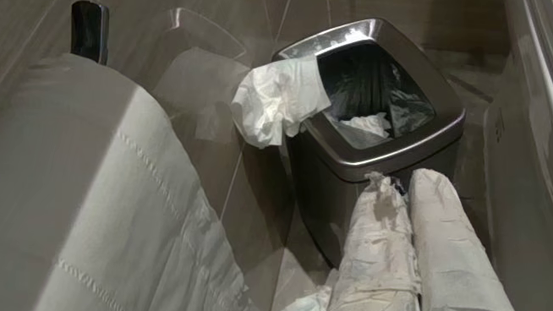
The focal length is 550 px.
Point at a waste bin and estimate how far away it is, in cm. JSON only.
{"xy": [414, 138], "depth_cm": 59.5}
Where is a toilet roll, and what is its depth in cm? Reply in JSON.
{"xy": [65, 250], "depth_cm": 16.8}
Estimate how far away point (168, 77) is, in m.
0.42
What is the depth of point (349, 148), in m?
0.60
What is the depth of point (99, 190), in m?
0.18
